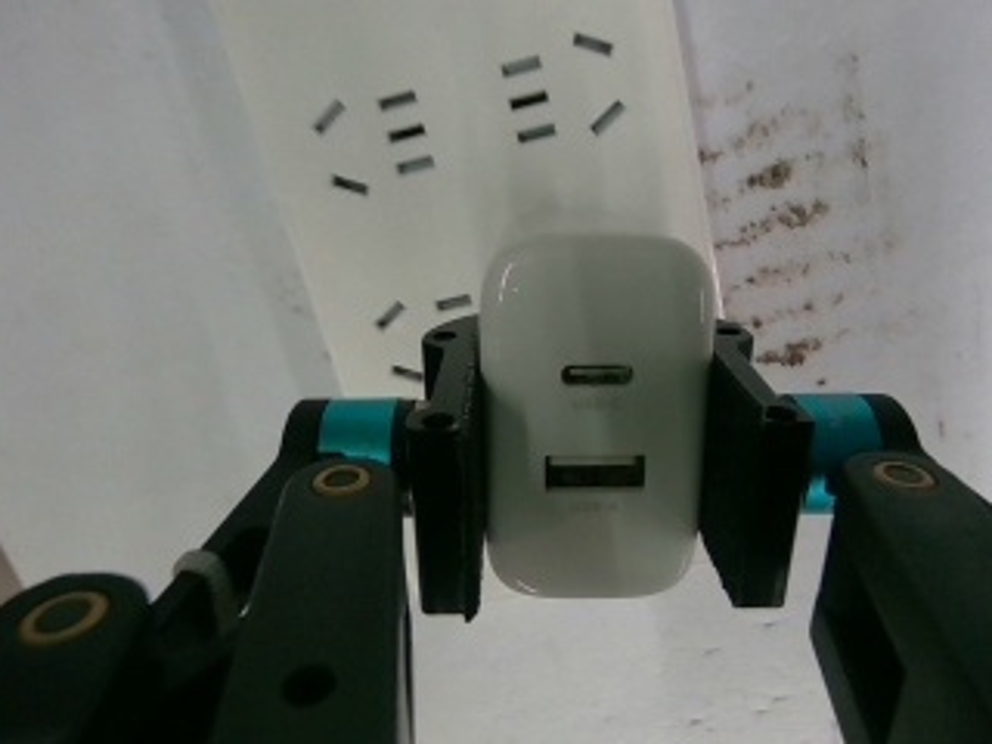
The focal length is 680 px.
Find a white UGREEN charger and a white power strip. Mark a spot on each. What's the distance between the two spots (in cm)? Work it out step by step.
White UGREEN charger: at (599, 302), depth ≈ 9.4 cm
White power strip: at (472, 122), depth ≈ 13.2 cm
Difference across the image ≈ 4.4 cm
Depth difference = 13.2 − 9.4 = 3.8 cm
Total distance = √(difference across the image² + depth difference²) = √(4.4² + 3.8²) = 5.8 cm
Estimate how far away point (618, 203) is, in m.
0.136
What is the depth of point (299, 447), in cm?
9.0
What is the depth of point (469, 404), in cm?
9.0
